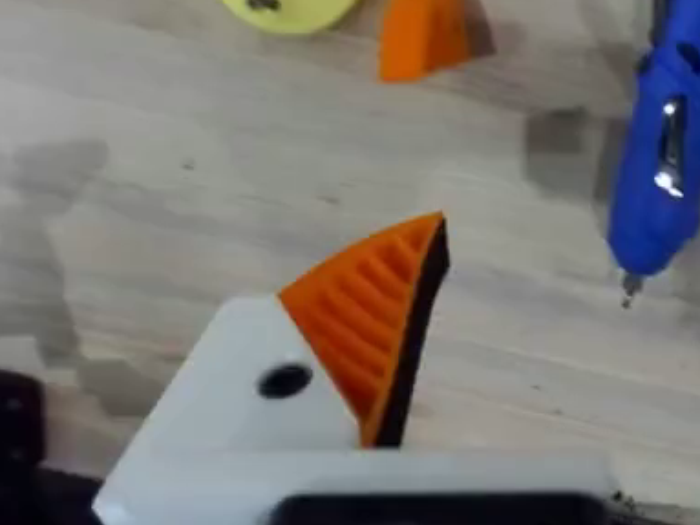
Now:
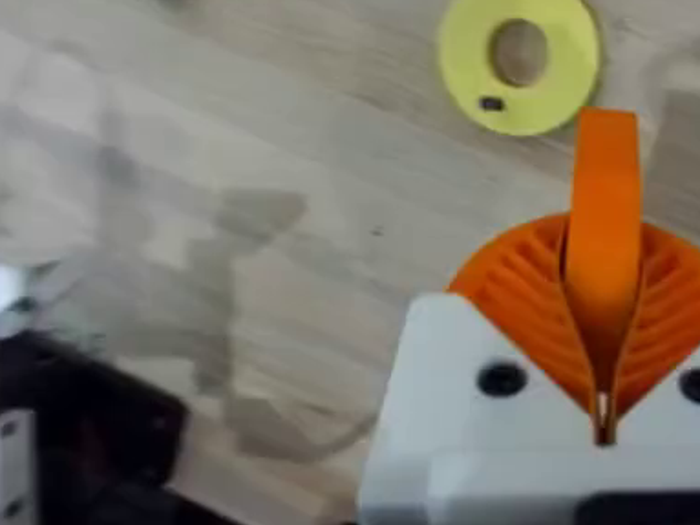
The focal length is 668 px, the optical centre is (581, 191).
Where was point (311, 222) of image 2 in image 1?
[115, 167]
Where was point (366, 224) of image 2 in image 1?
[174, 158]
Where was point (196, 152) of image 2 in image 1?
out of view
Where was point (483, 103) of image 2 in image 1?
[252, 2]
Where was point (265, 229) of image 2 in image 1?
[71, 183]
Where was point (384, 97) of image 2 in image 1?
[158, 18]
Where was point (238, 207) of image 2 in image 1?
[36, 165]
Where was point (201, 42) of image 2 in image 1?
out of view
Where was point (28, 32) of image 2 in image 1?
out of view
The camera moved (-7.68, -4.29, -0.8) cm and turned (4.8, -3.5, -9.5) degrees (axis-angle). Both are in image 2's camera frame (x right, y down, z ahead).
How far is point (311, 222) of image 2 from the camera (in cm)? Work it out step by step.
In image 1: (115, 167)
Lens distortion: small
With the camera's turn undone = (115, 167) rotated by (-4.8, 3.5, 9.5) degrees = (180, 153)
Parallax in x = 180 - 311 = -131 px
Pixels from centre = 180 - 581 = -401 px
Depth = (focal length * move right - pixels from centre * move ahead) / parallax = (668 * (-7.68) - (-401) * (-0.8)) / (-131) = (-5130.24 - 320.8) / (-131) = -5451.04 / (-131) = 41.6 cm
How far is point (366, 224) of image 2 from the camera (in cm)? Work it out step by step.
In image 1: (174, 158)
Lens distortion: small
With the camera's turn undone = (174, 158) rotated by (-4.8, 3.5, 9.5) degrees = (235, 153)
Parallax in x = 235 - 366 = -131 px
Pixels from centre = 235 - 581 = -346 px
Depth = (focal length * move right - pixels from centre * move ahead) / parallax = (668 * (-7.68) - (-346) * (-0.8)) / (-131) = (-5130.24 - 276.8) / (-131) = -5407.04 / (-131) = 41.3 cm
